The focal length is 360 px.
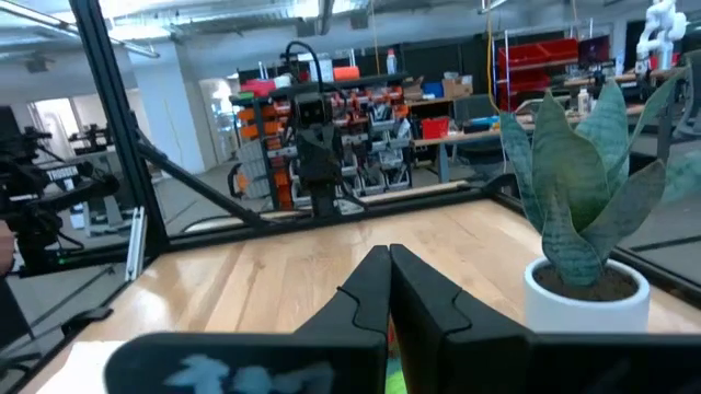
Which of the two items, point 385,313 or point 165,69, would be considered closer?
point 385,313

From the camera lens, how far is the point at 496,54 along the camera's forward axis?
385.9 cm

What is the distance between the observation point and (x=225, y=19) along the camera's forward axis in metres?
4.698

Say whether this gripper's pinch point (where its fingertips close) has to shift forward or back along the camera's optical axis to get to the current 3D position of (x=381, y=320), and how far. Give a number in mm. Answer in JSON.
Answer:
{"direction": "back", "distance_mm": 47}

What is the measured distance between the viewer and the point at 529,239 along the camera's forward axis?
56.4 centimetres

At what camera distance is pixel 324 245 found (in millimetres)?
667

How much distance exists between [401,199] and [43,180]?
72.9cm

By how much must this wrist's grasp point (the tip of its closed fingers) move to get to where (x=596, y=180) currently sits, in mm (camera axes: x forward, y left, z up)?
(142, -163, 32)

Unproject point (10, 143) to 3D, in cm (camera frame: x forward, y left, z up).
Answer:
(311.6, 303.6, 49.3)

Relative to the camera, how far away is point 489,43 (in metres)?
3.834

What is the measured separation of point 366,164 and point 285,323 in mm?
2022

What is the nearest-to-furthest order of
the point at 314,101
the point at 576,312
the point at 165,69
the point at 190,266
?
the point at 576,312, the point at 314,101, the point at 190,266, the point at 165,69

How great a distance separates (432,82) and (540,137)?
3.981m

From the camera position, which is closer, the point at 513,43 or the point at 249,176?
the point at 249,176

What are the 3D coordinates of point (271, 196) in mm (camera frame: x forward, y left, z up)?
(2743, 632, 24)

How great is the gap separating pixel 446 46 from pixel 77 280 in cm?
422.8

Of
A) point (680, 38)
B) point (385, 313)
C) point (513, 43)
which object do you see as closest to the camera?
point (385, 313)

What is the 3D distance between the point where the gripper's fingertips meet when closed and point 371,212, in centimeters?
66.9

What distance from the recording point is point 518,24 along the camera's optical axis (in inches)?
172.38

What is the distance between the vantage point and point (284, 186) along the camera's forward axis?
272.0 centimetres

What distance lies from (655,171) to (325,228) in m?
0.598

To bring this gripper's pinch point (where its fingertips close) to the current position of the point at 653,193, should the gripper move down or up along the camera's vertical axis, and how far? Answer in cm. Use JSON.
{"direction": "up", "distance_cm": 2.3}

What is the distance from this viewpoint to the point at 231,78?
5.010 metres

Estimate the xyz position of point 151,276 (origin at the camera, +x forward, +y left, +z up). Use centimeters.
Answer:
(64.0, 36.6, -14.0)

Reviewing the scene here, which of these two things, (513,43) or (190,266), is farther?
(513,43)

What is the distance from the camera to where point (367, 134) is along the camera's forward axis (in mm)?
2311

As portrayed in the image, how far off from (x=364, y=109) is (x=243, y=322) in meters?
1.991
